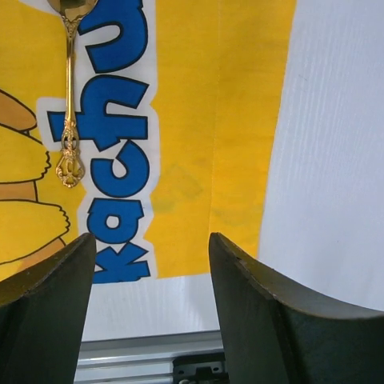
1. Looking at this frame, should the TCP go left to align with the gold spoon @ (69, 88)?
yes
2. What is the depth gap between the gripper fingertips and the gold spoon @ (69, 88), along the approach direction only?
0.102 m
